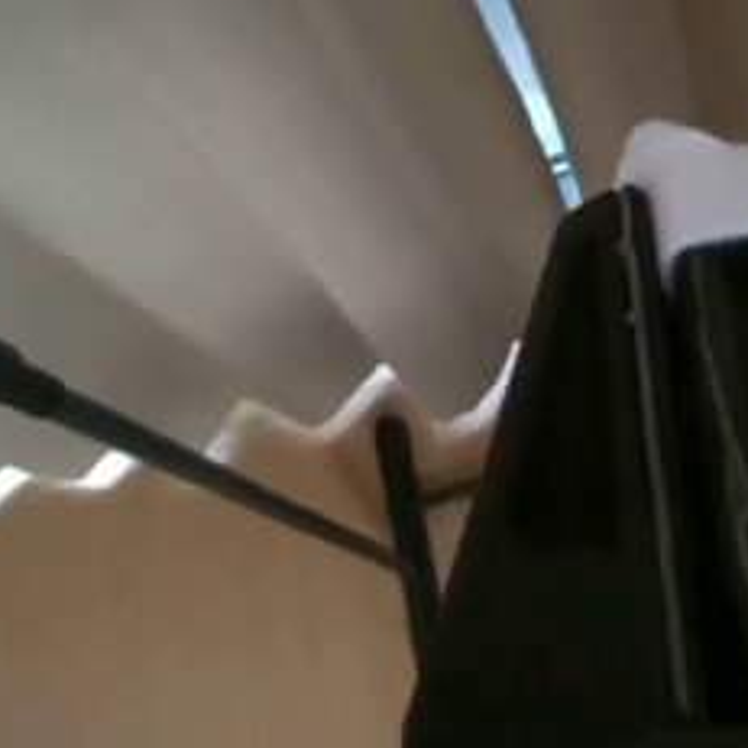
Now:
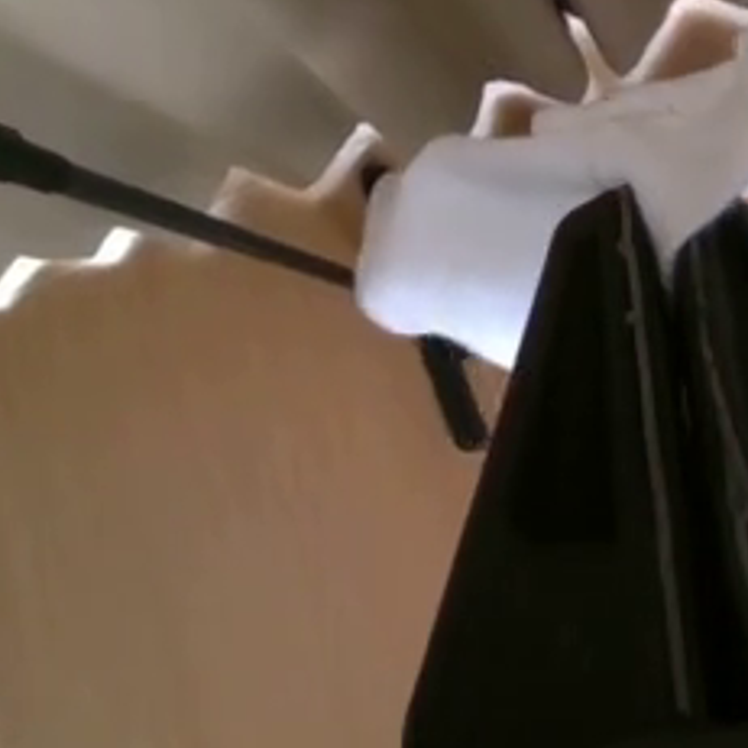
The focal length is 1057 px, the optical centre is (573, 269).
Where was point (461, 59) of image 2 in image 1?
[490, 316]
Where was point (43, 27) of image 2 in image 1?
[75, 239]
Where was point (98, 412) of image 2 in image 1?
[53, 644]
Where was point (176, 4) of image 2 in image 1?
[214, 230]
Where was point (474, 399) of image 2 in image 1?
hidden
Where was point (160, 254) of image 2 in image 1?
[151, 485]
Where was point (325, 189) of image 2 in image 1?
[337, 429]
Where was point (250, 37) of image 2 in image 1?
[283, 269]
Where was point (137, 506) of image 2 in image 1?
out of view
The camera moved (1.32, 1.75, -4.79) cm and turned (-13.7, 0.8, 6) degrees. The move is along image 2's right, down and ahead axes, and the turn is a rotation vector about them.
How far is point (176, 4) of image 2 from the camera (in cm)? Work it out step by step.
In image 1: (214, 230)
Lens distortion: small
Corrected for the turn = (214, 230) rotated by (13.7, -0.8, -6) degrees = (169, 10)
Disparity in x = 169 - 176 = -7 px, too small to triangulate
Depth ≈ 87.7 cm
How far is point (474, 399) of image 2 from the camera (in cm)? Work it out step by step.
In image 1: hidden, so can't triangulate
Depth ≈ 133.6 cm
